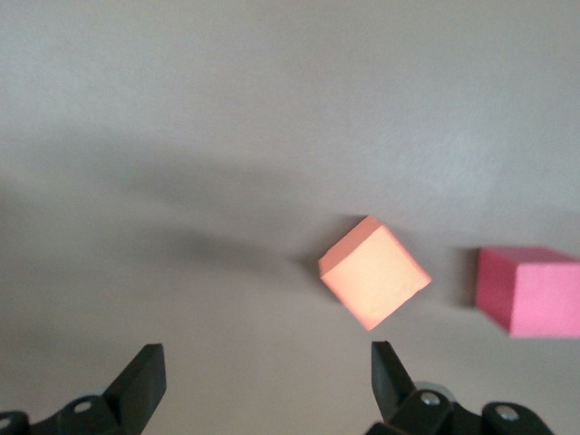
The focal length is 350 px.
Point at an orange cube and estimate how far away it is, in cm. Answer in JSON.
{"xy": [373, 273], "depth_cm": 26.7}
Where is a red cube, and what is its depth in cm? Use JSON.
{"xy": [530, 290], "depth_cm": 26.7}
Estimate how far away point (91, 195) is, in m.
0.33
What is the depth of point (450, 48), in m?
0.29
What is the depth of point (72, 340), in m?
0.35
